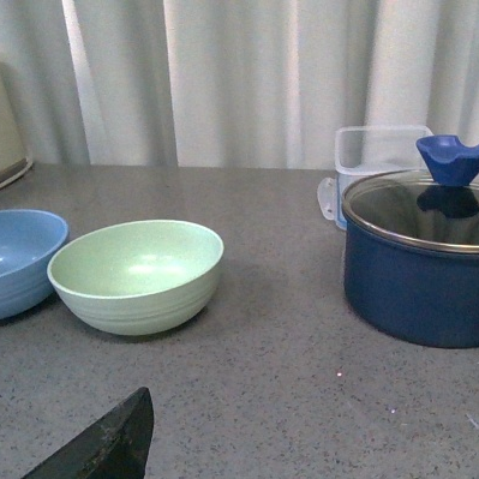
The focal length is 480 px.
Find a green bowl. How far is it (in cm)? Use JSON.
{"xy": [135, 279], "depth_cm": 44.0}
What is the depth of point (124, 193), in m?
0.684
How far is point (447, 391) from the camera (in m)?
0.331
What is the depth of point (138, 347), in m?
0.375
